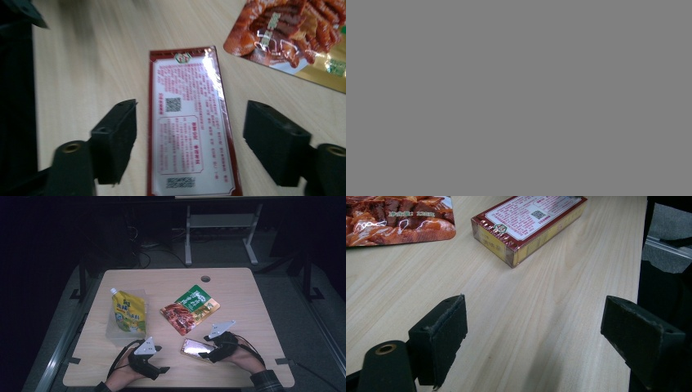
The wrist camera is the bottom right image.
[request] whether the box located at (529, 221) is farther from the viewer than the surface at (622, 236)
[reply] no
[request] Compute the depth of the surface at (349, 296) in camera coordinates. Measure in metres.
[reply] 0.144 metres
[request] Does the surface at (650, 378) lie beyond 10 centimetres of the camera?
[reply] no
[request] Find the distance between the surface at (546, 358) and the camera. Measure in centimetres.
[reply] 13.1 centimetres
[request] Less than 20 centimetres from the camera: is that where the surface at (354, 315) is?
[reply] yes
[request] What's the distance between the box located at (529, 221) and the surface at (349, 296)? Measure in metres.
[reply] 0.168 metres
